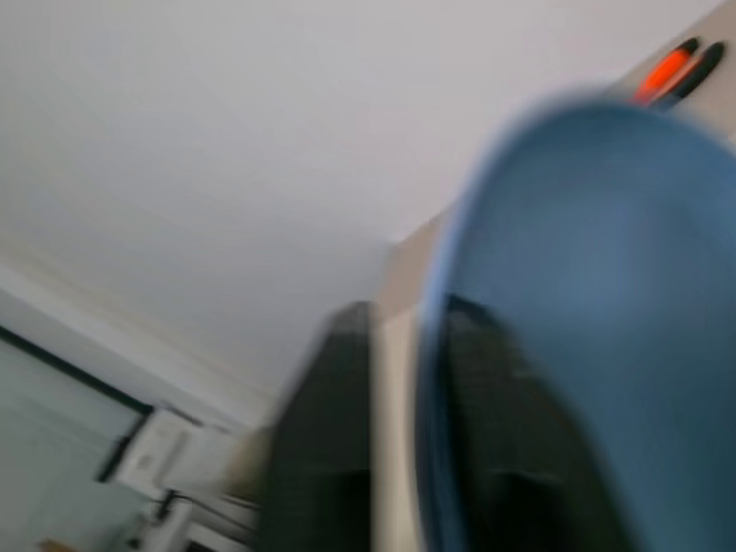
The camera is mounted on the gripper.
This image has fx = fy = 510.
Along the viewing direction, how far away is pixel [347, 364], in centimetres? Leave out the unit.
7.7
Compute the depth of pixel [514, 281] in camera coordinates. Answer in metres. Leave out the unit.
0.123
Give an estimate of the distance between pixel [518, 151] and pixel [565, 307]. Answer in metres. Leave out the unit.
0.042
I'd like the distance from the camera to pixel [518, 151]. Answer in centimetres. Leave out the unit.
11.9
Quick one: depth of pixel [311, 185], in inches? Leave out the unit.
33.1
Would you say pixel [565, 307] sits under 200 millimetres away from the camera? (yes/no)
Yes.
